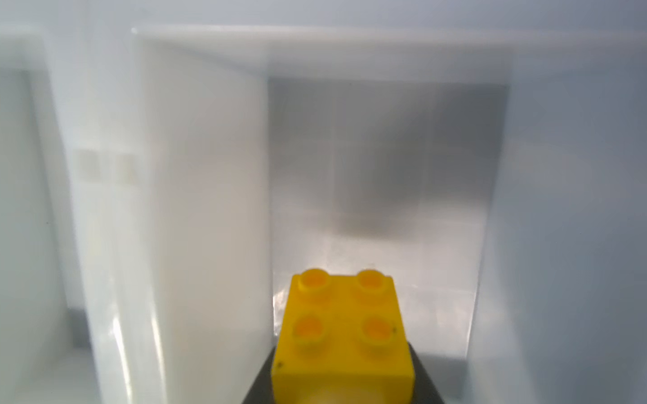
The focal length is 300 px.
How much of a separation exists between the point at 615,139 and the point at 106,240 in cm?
11.9

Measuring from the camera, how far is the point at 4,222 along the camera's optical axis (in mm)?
145

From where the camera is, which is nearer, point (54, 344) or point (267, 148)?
point (267, 148)

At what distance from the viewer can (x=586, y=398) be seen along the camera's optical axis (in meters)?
0.075

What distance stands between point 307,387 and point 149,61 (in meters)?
0.076

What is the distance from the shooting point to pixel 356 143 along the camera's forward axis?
0.433ft

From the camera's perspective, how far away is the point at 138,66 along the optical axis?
2.47 inches

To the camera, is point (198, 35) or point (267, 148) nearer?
point (198, 35)

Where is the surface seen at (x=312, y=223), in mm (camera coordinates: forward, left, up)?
(143, 5, -9)

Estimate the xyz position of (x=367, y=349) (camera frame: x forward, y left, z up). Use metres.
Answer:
(0.073, -0.011, -0.032)

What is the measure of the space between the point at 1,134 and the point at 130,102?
12.8 cm

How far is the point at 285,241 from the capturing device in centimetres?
14.6

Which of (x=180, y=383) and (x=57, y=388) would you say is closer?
(x=180, y=383)

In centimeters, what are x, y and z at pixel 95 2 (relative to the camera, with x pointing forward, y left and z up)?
(6.1, 4.6, 3.8)

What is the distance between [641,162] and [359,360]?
72mm

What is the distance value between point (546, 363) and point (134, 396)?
0.384 feet

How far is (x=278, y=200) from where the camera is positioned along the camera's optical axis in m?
0.141

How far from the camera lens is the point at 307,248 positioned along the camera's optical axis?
0.146m

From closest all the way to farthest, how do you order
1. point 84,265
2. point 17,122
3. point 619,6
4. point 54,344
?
1. point 619,6
2. point 84,265
3. point 17,122
4. point 54,344

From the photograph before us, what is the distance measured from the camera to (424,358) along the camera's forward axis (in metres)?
0.154

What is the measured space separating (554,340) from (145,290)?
111 mm

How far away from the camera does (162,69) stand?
6.8 centimetres

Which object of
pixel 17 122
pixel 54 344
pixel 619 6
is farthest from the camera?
pixel 54 344
